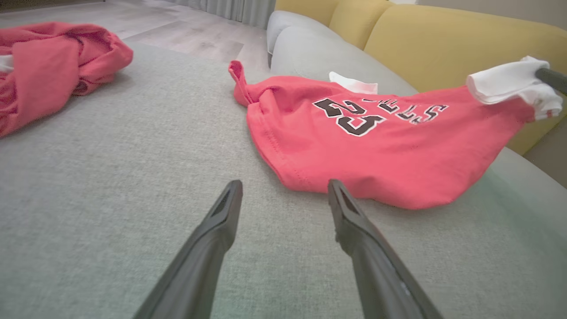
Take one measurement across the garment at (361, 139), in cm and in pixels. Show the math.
Actual size: about 24.6 cm
Edges: (249, 127), (498, 154)
Size in the image = sqrt((498 - 249)^2 + (154 - 127)^2) = 250 px
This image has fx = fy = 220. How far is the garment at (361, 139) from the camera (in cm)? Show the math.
Depth = focal length * actual size / size in the image = 220 * 24.6 / 250 = 21.6 cm
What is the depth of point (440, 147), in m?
0.23
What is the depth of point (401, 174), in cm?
19.9
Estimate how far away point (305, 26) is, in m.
1.43
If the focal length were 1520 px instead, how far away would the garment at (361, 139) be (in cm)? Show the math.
Depth = focal length * actual size / size in the image = 1520 * 24.6 / 250 = 149.6 cm
